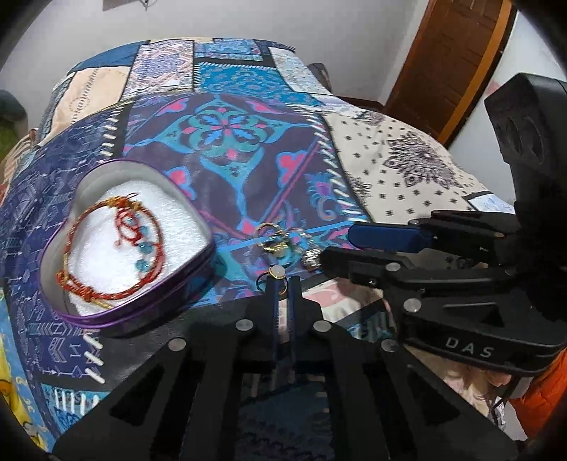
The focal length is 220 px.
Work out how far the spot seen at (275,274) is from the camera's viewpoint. Roughly 122 mm from the viewpoint.
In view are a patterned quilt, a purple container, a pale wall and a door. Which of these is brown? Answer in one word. door
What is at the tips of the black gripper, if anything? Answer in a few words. a small piece of metallic jewelry
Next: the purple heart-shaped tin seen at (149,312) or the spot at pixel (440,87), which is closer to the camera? Looks like the purple heart-shaped tin seen at (149,312).
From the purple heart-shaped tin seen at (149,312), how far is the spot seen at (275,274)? About 71 mm apart.
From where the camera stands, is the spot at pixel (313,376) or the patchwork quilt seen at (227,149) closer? The spot at pixel (313,376) is nearer the lens.
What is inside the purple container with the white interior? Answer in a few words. a reddish-orange braided bracelet
